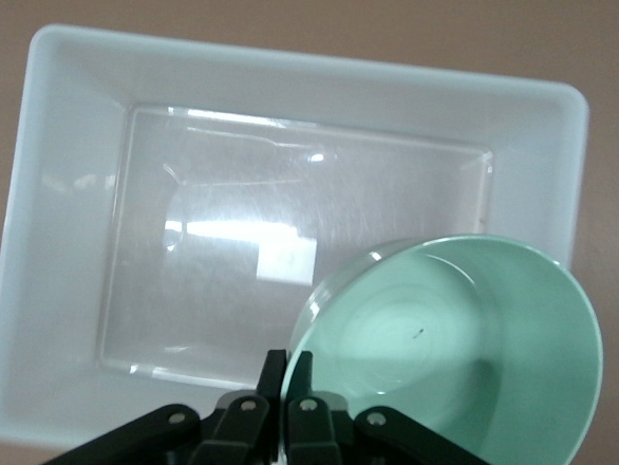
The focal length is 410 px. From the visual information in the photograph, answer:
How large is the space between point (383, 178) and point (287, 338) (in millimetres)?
150

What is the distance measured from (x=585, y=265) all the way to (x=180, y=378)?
0.34 metres

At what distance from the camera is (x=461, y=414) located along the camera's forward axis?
0.631ft

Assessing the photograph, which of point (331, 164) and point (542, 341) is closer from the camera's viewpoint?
point (542, 341)

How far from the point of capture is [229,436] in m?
0.10

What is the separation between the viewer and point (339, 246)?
327mm

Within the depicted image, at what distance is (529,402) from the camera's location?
0.567ft

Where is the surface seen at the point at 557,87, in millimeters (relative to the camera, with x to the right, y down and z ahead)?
(137, -80, 223)

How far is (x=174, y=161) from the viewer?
0.33 metres

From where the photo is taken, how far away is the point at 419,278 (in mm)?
192

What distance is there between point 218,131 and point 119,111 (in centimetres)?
7.8

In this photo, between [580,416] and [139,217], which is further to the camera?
[139,217]

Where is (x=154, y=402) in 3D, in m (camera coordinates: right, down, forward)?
(-0.113, 0.123, 0.296)

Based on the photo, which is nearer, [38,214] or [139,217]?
[38,214]

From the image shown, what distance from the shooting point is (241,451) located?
0.09 meters

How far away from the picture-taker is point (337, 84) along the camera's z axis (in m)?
0.25

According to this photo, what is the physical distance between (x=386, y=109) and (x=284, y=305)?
16.7 centimetres

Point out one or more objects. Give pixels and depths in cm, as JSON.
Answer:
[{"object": "bowl", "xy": [469, 369], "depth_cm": 19.6}, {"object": "box", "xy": [69, 243], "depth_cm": 28.3}]
